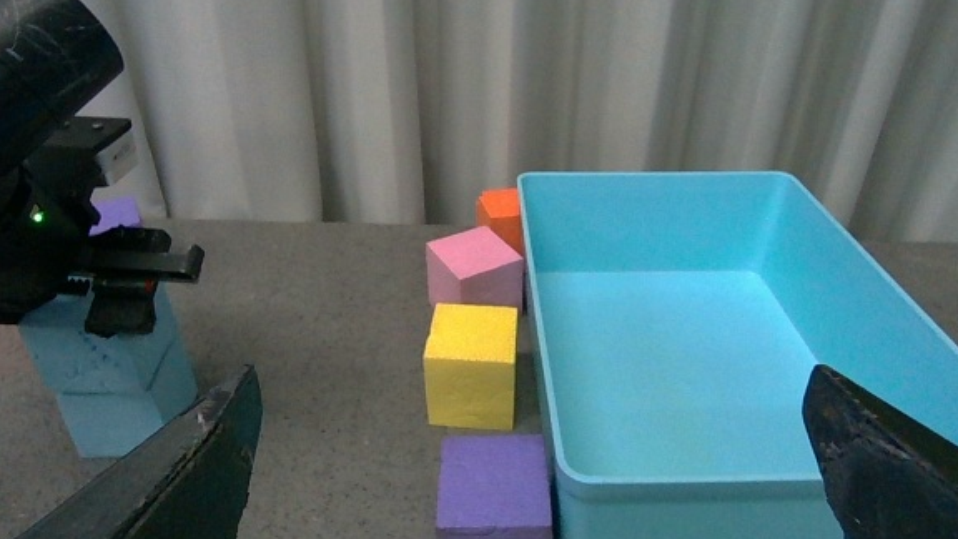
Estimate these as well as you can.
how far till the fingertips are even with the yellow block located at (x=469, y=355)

258 millimeters.

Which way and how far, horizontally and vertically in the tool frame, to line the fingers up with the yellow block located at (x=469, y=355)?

Left 6 millimeters and down 214 millimeters.

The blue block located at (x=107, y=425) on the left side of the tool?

Yes.

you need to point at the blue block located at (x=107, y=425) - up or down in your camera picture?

Down.

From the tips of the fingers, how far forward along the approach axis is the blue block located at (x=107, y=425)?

227 millimeters.

